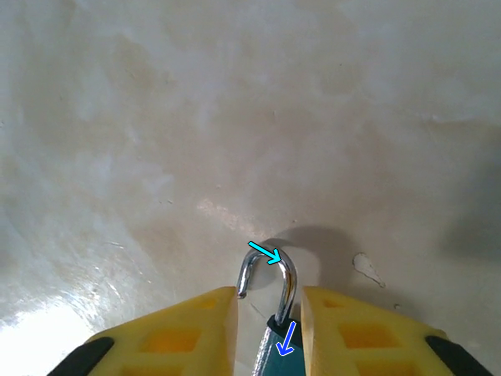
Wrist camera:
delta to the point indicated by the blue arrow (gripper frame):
0 cm to the right, 2 cm down and 0 cm forward
